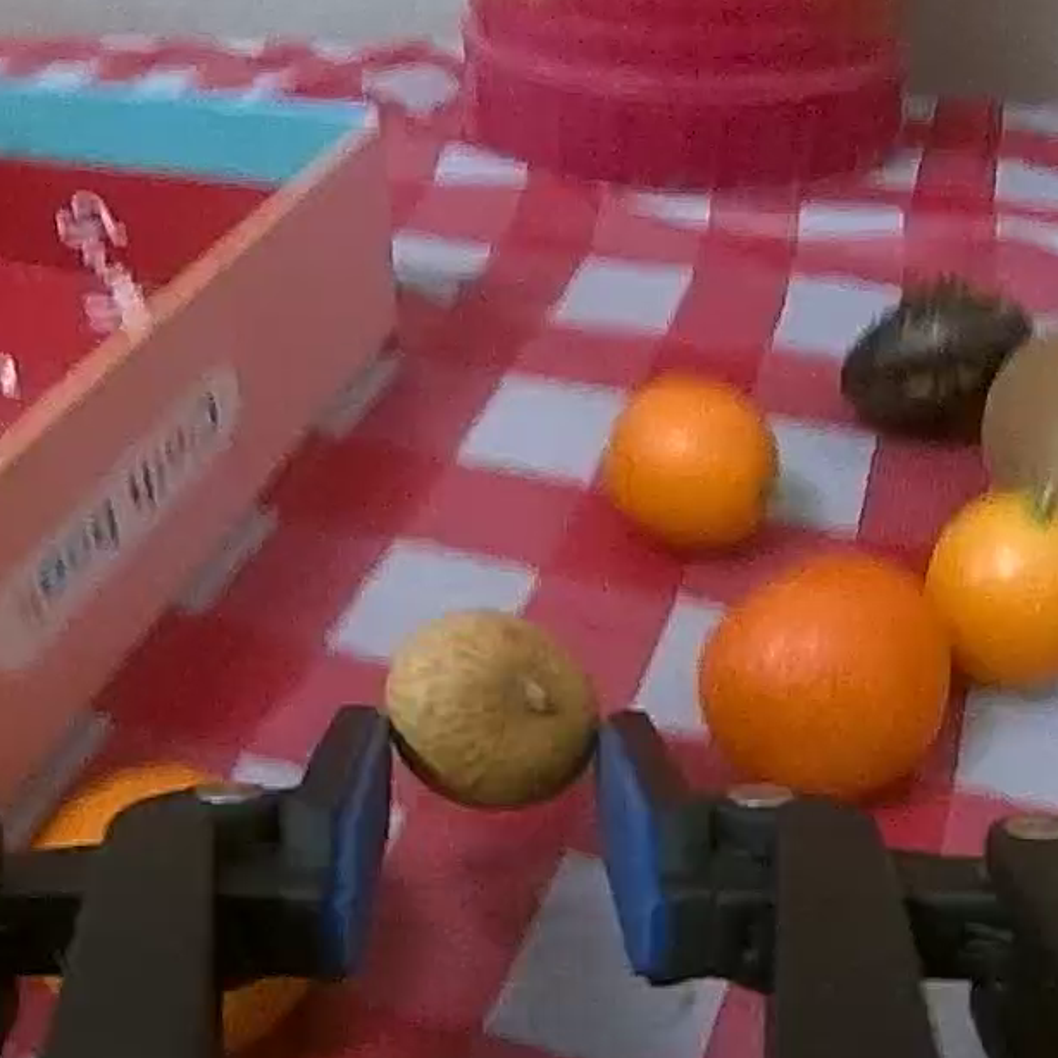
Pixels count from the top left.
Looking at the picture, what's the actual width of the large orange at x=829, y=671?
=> About 3.8 centimetres.
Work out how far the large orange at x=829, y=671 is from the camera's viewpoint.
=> About 17.7 centimetres.
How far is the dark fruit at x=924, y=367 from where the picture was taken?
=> About 25.9 centimetres.
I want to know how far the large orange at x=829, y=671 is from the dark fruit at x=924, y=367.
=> About 10.4 centimetres.
